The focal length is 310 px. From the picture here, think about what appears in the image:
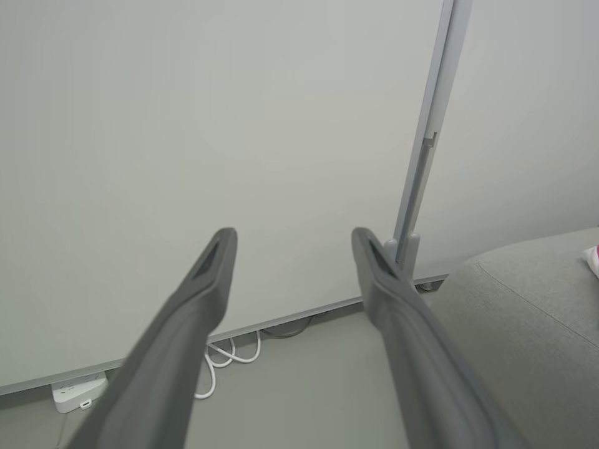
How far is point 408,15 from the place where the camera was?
20.83 inches

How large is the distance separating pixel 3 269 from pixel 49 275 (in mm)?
60

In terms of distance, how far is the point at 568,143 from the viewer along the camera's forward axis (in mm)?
902

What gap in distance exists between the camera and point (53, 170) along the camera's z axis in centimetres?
42.2

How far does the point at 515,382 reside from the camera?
1.362 ft

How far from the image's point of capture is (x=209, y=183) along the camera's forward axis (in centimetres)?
52.0

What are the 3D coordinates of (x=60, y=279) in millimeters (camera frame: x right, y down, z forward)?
(-384, 88, 490)

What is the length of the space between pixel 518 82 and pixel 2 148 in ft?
3.305

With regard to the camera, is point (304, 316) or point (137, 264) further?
point (304, 316)

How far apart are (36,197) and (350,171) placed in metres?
0.524

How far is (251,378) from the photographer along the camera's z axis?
2.203 ft

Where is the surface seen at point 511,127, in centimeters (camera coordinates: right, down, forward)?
(55.2, -25.3, 77.0)

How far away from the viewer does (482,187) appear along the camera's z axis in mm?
830

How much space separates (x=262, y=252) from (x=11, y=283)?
404 mm

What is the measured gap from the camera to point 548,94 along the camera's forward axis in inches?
30.33

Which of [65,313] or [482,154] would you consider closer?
[65,313]

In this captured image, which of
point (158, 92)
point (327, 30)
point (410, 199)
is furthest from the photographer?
point (410, 199)

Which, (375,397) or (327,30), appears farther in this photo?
(375,397)

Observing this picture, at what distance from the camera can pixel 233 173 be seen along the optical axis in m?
0.528

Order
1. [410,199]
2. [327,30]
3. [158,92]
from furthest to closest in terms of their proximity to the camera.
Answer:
[410,199], [327,30], [158,92]

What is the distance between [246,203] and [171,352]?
0.504m

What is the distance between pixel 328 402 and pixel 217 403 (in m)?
0.222

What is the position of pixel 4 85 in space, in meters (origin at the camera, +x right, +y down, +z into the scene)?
(-0.368, -0.173, 0.361)
